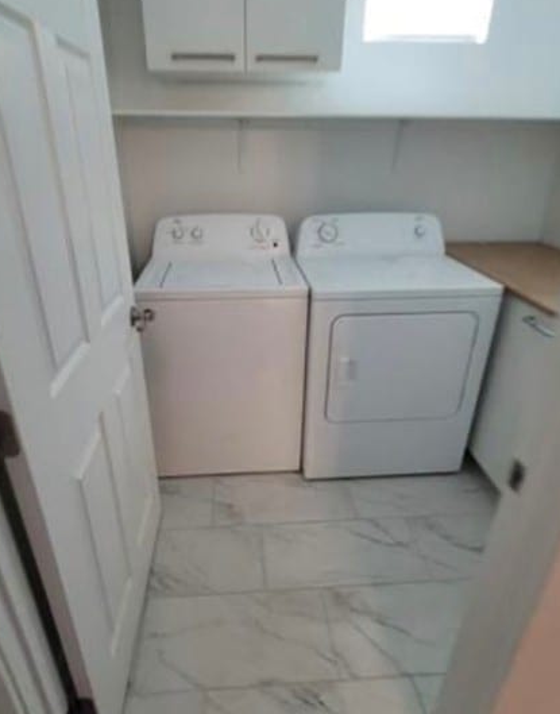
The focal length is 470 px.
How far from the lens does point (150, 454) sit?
1.74m

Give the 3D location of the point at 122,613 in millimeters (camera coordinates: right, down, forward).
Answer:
(-447, 720, 1327)

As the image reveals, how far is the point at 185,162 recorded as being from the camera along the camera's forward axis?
218cm

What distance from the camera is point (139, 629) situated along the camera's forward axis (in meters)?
1.55

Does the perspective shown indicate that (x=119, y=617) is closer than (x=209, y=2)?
Yes

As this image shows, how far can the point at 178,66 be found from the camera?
1721 millimetres

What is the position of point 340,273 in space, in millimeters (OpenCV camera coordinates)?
(256, -361, 1990)

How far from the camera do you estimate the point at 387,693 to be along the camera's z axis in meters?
1.42

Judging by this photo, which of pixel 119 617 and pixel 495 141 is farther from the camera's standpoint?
pixel 495 141

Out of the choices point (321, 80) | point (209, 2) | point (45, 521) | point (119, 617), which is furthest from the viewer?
point (321, 80)

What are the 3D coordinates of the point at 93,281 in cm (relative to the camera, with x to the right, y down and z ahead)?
(-45, -18, 110)

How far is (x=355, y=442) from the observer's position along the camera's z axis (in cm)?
211

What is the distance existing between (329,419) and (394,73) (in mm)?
1590

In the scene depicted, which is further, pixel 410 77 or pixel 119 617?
pixel 410 77

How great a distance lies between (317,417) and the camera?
2030mm

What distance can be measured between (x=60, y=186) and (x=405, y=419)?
1.66 meters

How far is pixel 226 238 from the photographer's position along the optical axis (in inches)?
85.0

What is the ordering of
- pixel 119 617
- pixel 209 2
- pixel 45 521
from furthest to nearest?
pixel 209 2, pixel 119 617, pixel 45 521

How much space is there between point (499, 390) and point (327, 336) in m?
0.78

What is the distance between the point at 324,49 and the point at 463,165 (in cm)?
100

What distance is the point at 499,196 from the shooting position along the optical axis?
2441 mm

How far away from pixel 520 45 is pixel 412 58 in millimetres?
491

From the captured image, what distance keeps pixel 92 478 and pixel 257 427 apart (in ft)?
3.44
